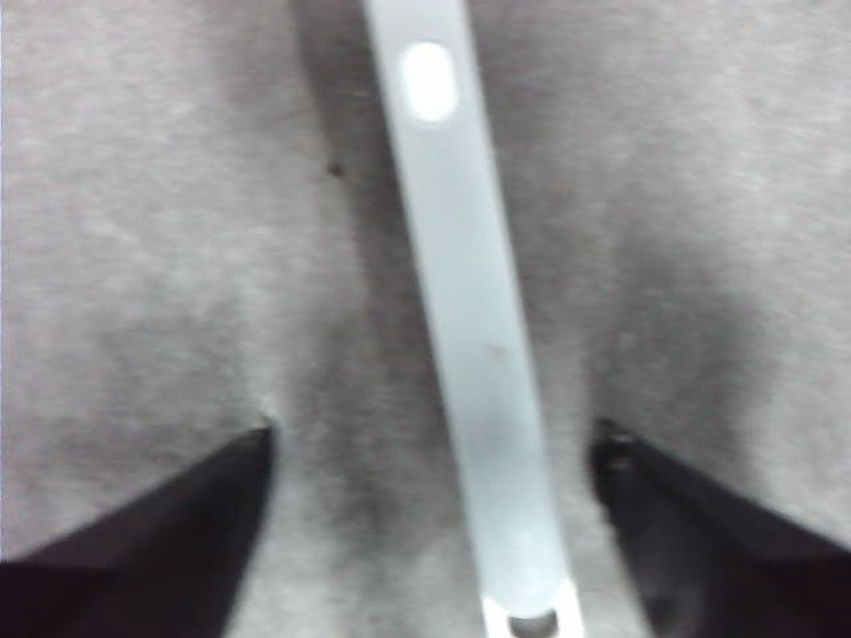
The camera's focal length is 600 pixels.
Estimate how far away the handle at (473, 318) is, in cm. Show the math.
True size ≈ 1.8 cm
Edge pixels: (428, 327), (521, 309)
Size in the image = √((521 - 428)² + (327 - 309)²) = 95 px
Distance = focal length × true size / size in the image = 600 × 1.8 / 95 = 11.4 cm
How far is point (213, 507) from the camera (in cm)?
10.0
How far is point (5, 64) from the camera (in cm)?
13.5
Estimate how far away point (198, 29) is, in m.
0.14
